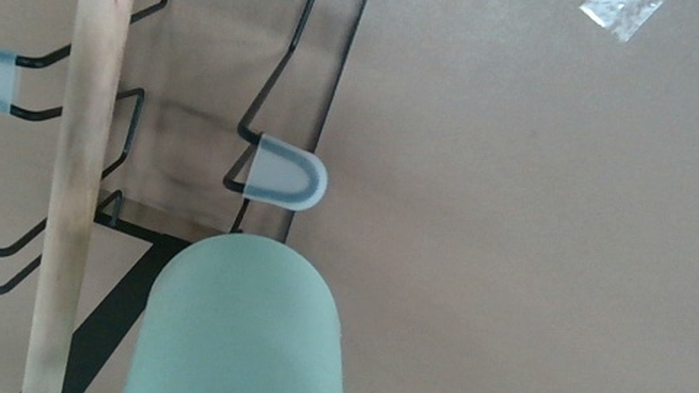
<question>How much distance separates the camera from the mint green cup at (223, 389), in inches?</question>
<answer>5.2</answer>
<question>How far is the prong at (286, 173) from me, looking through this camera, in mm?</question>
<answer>177</answer>
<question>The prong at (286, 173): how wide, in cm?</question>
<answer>2.4</answer>
